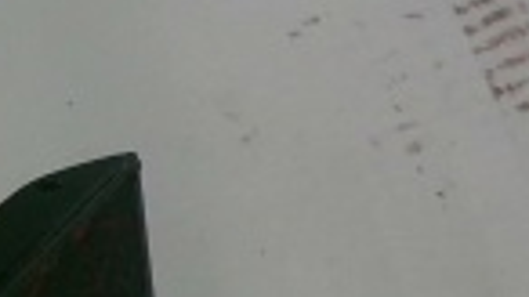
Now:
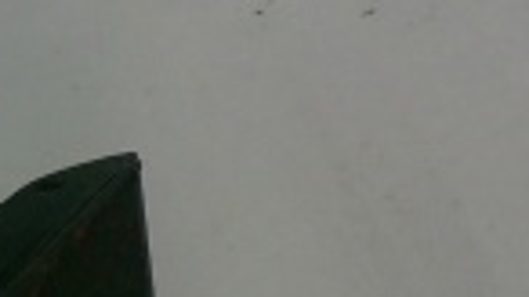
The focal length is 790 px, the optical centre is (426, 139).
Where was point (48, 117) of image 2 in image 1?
[235, 278]
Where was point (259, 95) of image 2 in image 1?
[435, 276]
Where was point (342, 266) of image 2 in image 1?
out of view
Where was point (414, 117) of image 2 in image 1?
out of view
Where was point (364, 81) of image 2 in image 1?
out of view
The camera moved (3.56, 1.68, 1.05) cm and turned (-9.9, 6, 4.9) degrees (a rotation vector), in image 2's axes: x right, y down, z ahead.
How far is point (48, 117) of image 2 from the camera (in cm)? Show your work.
Same point in image 1: (235, 278)
Lens distortion: small
Without the rotation = (235, 278) rotated by (9.9, -6, -4.9) degrees = (156, 162)
Shift in x = 156 - 48 = 108 px
Pixels from centre = 156 - 426 = -270 px
Depth = (focal length × move right - pixels from centre × move ahead) / shift = (790 × 3.56 - (-270) × 1.05) / 108 = (2812.4 - (-283.5)) / 108 = 3095.9 / 108 = 28.7 cm
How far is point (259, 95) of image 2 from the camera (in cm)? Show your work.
Same point in image 1: (435, 276)
Lens distortion: small
Without the rotation = (435, 276) rotated by (9.9, -6, -4.9) degrees = (358, 141)
Shift in x = 358 - 259 = 99 px
Pixels from centre = 358 - 426 = -68 px
Depth = (focal length × move right - pixels from centre × move ahead) / shift = (790 × 3.56 - (-68) × 1.05) / 99 = (2812.4 - (-71.4)) / 99 = 2883.8 / 99 = 29.1 cm
